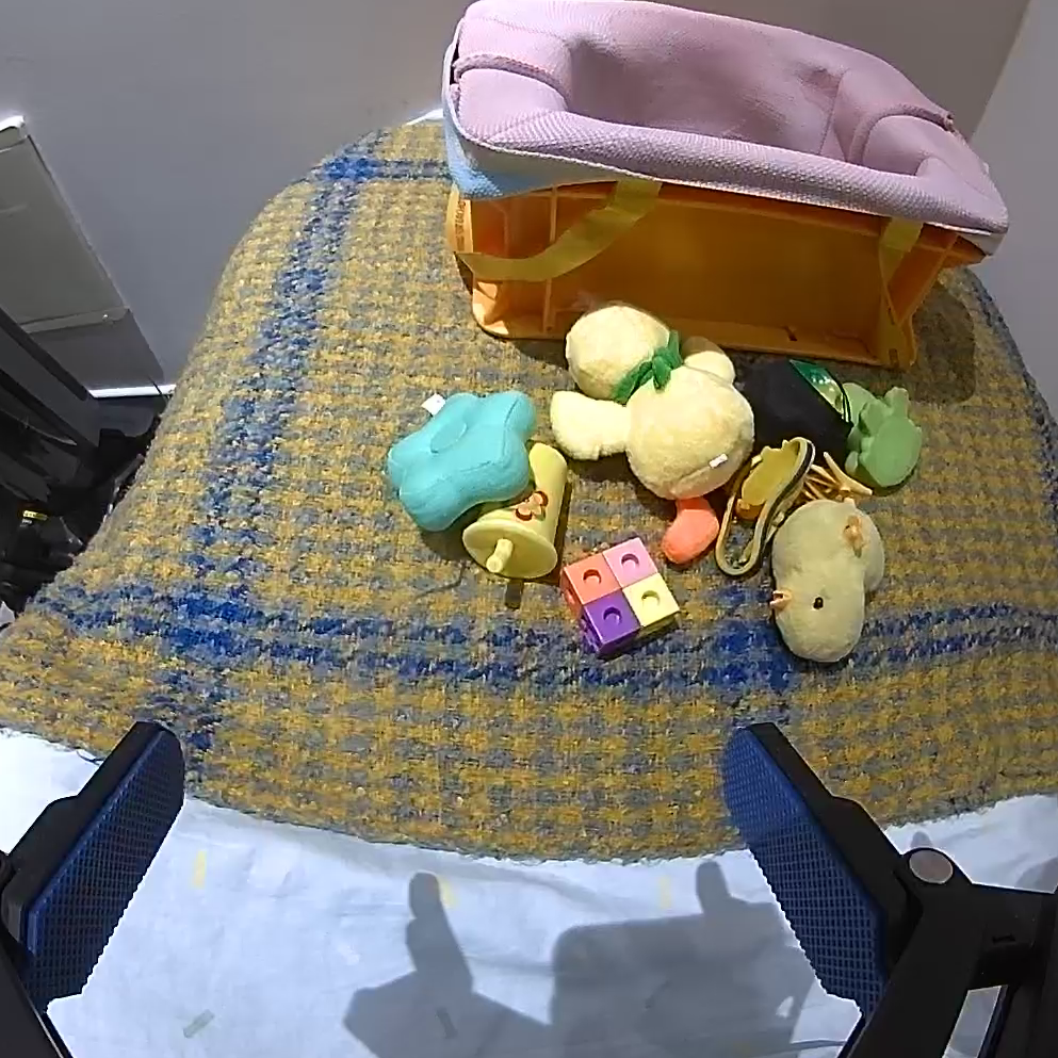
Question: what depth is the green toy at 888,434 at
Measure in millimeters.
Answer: About 278 mm from the camera.

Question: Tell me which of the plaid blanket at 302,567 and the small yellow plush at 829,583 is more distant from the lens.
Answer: It's the plaid blanket.

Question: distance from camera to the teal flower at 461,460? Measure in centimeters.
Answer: 28 cm, roughly.

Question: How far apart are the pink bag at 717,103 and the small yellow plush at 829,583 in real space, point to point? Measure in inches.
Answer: Straight line: 11 in.

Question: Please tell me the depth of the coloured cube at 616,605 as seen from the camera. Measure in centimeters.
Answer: 27 cm, roughly.

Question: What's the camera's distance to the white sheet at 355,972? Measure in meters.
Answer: Its depth is about 0.23 m.

